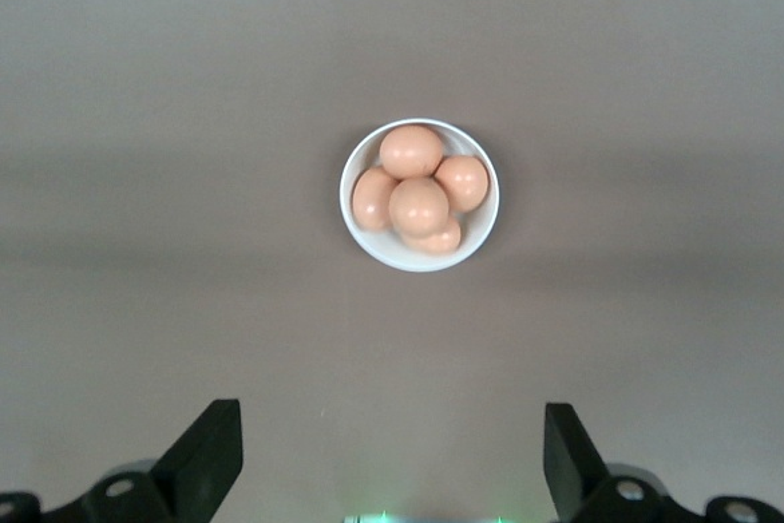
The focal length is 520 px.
gripper line to the egg near [411, 149], vertical (wrist cam) (cm; use signs: + is down): -9
